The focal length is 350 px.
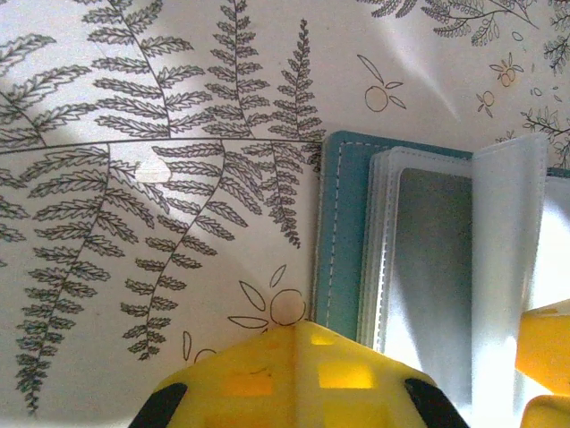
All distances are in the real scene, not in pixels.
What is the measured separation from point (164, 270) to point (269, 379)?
34 mm

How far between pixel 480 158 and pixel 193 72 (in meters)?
0.082

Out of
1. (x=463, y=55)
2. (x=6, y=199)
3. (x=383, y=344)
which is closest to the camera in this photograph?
(x=6, y=199)

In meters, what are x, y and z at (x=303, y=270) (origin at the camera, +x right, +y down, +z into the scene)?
(0.005, 0.016, 0.096)

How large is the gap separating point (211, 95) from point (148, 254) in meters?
0.041

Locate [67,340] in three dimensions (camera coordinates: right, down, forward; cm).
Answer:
(-4.6, 2.7, 7.3)

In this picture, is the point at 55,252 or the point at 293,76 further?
the point at 293,76

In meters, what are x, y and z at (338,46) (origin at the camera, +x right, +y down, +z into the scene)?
(0.015, -0.048, 0.100)

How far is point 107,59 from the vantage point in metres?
0.075

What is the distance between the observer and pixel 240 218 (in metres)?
0.088

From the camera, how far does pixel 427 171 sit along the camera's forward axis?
0.095 metres

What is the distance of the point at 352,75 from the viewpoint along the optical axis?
102 millimetres

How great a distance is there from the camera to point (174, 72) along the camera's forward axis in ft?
0.267

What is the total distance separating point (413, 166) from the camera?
3.68 inches

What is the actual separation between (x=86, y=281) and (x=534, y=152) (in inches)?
4.62

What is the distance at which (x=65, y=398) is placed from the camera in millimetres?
74

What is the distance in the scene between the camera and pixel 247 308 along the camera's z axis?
0.090m

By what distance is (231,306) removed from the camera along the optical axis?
3.47 inches

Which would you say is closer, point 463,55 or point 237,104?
point 237,104

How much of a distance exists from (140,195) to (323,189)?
4.5 cm

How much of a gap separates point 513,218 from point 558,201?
1.98 inches

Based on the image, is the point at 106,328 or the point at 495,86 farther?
the point at 495,86

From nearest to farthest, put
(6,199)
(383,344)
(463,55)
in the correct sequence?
(6,199)
(383,344)
(463,55)
